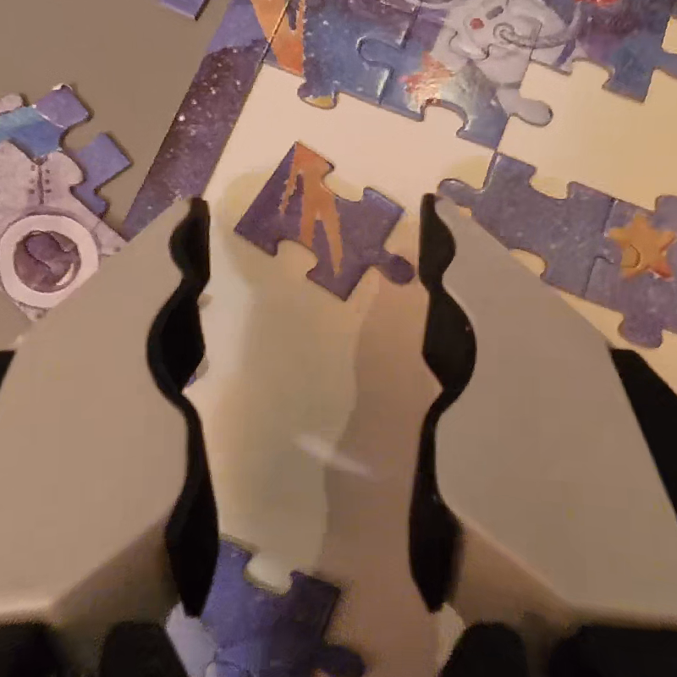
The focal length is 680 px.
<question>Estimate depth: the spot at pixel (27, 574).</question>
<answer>6.7 centimeters</answer>
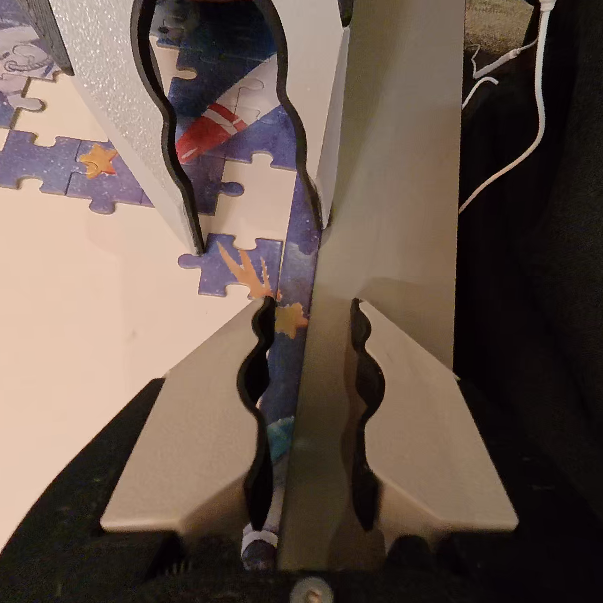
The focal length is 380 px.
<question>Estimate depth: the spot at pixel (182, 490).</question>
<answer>6.6 centimeters</answer>
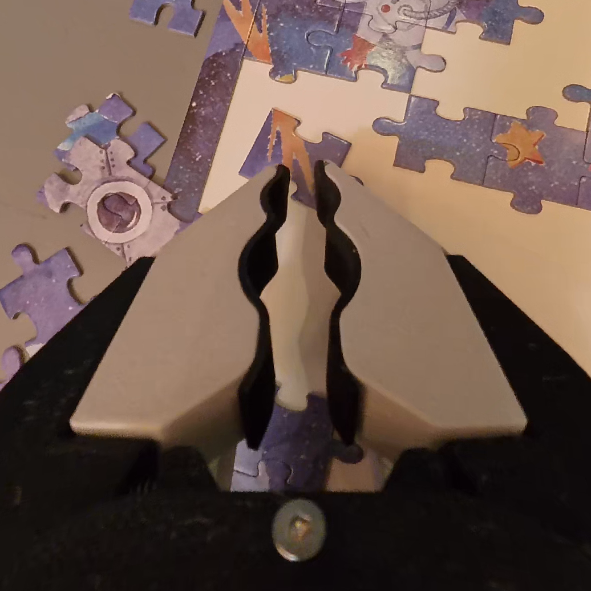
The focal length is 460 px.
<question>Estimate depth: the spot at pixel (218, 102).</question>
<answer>15.8 centimeters</answer>
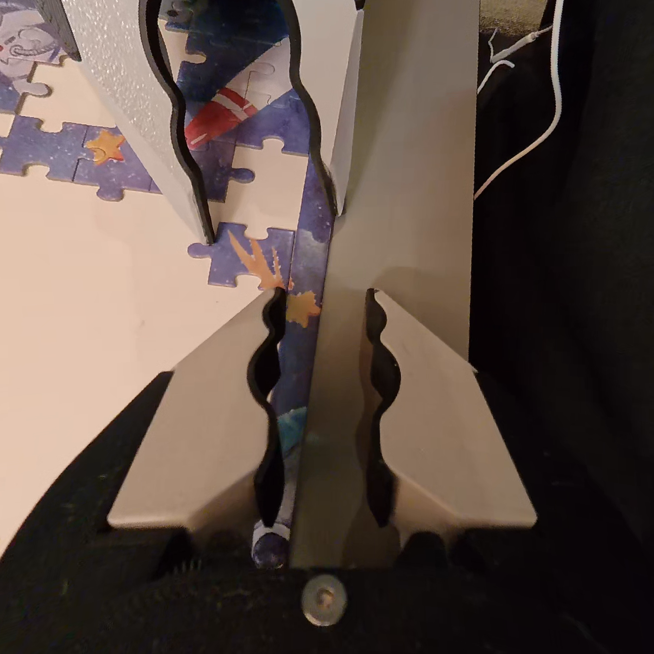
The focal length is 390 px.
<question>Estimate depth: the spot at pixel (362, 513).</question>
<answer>13.7 centimeters</answer>
